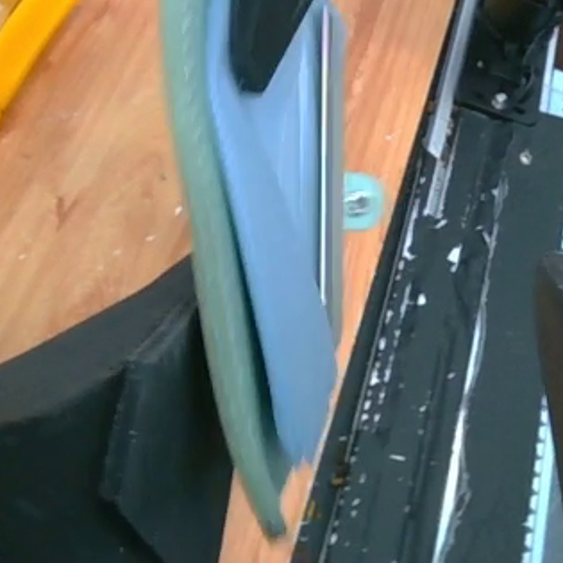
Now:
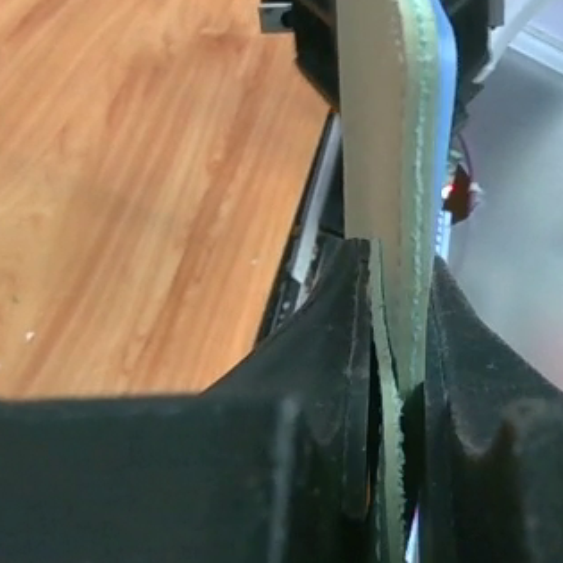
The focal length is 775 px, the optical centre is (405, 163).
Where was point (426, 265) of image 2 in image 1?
moved
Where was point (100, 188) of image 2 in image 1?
hidden
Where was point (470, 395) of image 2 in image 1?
on the gripper
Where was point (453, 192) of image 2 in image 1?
out of view
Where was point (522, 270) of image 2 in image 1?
out of view
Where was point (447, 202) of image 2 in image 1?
out of view
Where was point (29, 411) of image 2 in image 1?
on the gripper
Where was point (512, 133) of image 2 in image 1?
out of view
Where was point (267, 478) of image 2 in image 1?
on the gripper
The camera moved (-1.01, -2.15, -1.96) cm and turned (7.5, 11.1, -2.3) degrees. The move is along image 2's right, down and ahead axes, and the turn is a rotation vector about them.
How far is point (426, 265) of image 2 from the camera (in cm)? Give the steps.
Match in image 1: it moved, so can't triangulate
Depth ≈ 10.3 cm
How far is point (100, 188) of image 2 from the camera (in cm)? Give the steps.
Match in image 1: hidden, so can't triangulate
Depth ≈ 56.2 cm
